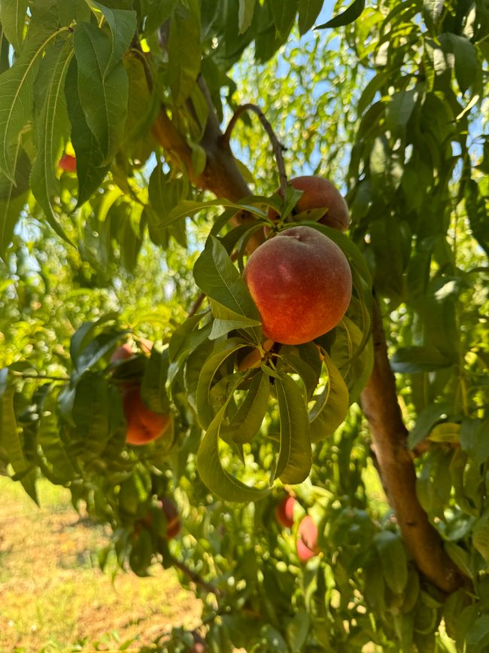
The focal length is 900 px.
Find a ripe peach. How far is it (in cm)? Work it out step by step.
Position in the image: (299, 285)
Edges: (298, 227), (298, 344)
Apparent size = 344 - 227 = 117 px
True size ≈ 7.4 cm
Distance = focal length * true size / apparent size = 900 * 7.4 / 117 = 56.9 cm
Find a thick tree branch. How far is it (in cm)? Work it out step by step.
Position in the image: (379, 378)
Edges: (165, 111), (466, 581)
Apparent size = sqrt((466 - 165)^2 + (581 - 111)^2) = 558 px
True size ≈ 57.3 cm
Distance = focal length * true size / apparent size = 900 * 57.3 / 558 = 92.4 cm
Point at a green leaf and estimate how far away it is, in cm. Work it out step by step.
Position in the image: (50, 131)
Edges: (55, 230), (56, 44)
Apparent size = sqrt((56 - 55)^2 + (230 - 44)^2) = 186 px
True size ≈ 12.1 cm
Distance = focal length * true size / apparent size = 900 * 12.1 / 186 = 58.5 cm
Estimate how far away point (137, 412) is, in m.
0.93
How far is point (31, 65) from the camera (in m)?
0.58
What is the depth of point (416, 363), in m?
0.86
